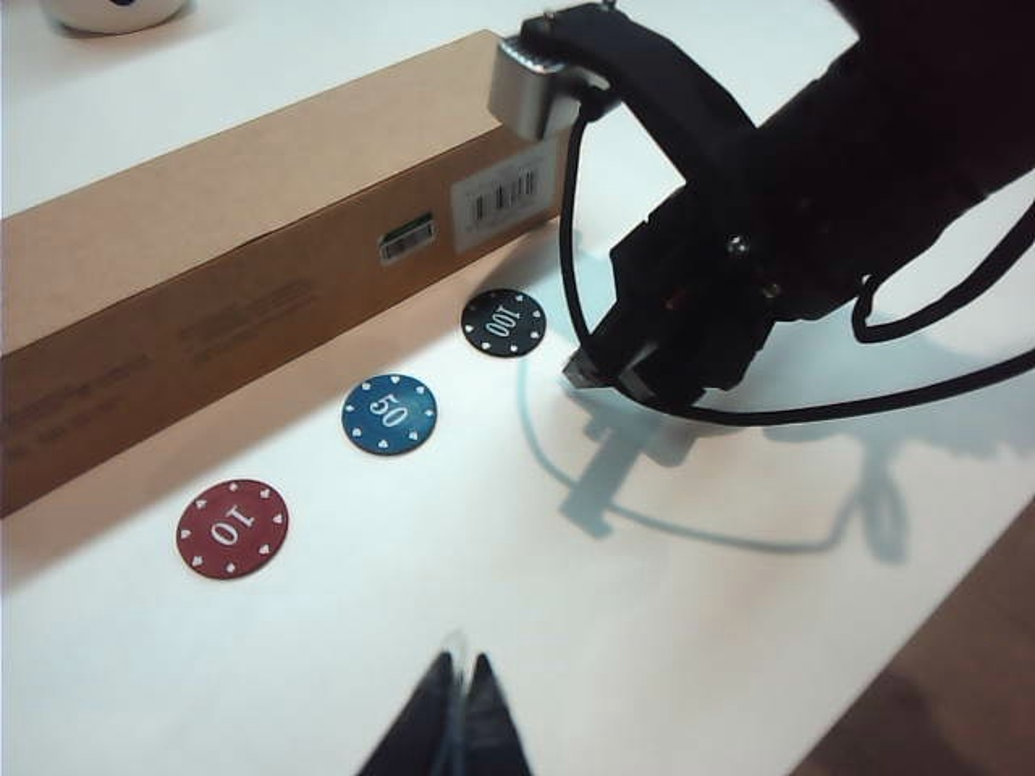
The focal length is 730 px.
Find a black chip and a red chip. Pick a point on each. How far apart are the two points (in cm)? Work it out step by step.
Black chip: pixel (502, 322), depth ~ 33.3 cm
Red chip: pixel (232, 529), depth ~ 26.9 cm
Offset in the image plane ~ 12.6 cm
Depth offset = 33.3 - 26.9 = 6.4 cm
Straight-line distance = sqrt(offset in the image plane**2 + depth offset**2) = sqrt(12.6**2 + 6.4**2) = 14.1 cm
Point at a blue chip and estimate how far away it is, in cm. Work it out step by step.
Location: (390, 413)
Edges: (342, 415), (435, 415)
Apparent size = 435 - 342 = 93 px
Physical size ~ 3.8 cm
Distance = focal length * physical size / apparent size = 730 * 3.8 / 93 = 29.8 cm
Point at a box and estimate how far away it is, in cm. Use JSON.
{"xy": [164, 283], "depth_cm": 25.0}
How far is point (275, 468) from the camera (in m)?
0.28
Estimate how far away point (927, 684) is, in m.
0.26
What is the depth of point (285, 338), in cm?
30.4
